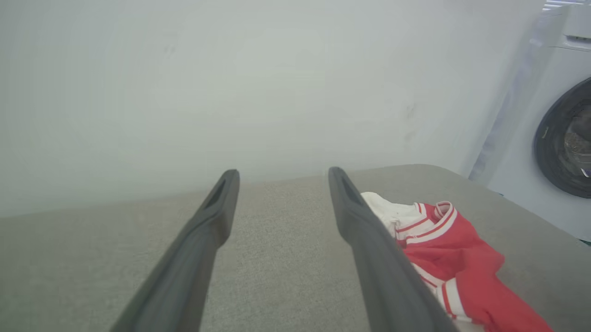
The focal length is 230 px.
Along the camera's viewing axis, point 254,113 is 58.0 cm out.
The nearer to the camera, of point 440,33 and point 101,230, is point 101,230.
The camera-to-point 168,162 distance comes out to 55.2 cm.
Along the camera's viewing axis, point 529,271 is 31.5 cm out.
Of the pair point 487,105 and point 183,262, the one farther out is point 487,105.
